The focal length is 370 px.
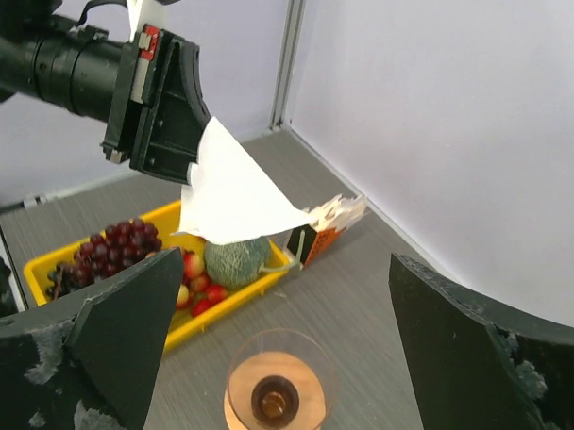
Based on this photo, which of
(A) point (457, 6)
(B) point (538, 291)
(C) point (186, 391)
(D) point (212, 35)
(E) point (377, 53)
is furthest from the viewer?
(D) point (212, 35)

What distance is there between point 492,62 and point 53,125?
81.8 cm

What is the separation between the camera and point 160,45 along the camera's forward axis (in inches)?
9.47

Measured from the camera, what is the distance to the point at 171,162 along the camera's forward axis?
11.23 inches

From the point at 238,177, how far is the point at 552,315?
67.8 centimetres

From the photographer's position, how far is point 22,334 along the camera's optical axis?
2.58 inches

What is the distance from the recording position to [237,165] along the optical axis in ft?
0.910

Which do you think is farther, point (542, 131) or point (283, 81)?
point (283, 81)

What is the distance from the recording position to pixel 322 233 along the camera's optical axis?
66.8cm

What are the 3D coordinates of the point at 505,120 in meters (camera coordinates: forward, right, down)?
(0.609, 0.365, -0.158)

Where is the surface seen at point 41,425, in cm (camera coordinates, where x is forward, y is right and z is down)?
(7.1, -4.8, 4.1)

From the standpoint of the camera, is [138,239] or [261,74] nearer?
[138,239]

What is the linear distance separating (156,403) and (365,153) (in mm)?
667

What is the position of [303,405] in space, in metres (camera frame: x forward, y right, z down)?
(0.439, 0.020, 0.228)

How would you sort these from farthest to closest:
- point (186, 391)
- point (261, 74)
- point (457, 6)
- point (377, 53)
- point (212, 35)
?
1. point (261, 74)
2. point (212, 35)
3. point (377, 53)
4. point (457, 6)
5. point (186, 391)

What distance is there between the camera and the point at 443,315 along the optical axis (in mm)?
97

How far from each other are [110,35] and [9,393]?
2.564 feet

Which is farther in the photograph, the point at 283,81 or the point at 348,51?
the point at 283,81

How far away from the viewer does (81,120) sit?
0.766 m

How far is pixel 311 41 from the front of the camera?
897 millimetres

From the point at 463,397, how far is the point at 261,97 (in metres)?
1.019

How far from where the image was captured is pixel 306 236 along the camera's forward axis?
671 mm
